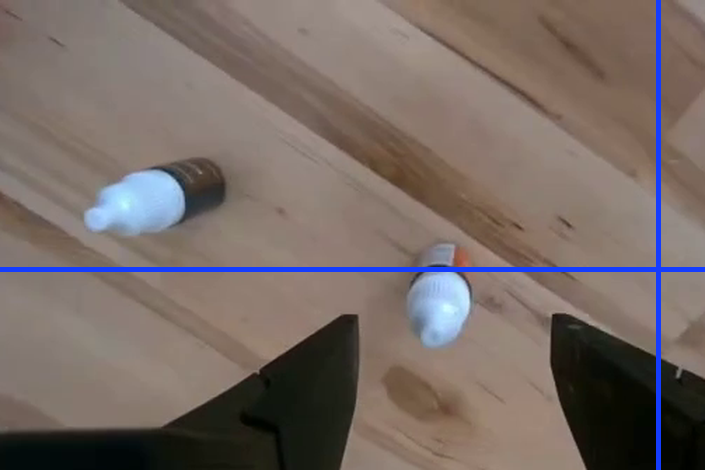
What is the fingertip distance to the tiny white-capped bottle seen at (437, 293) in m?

0.015 meters

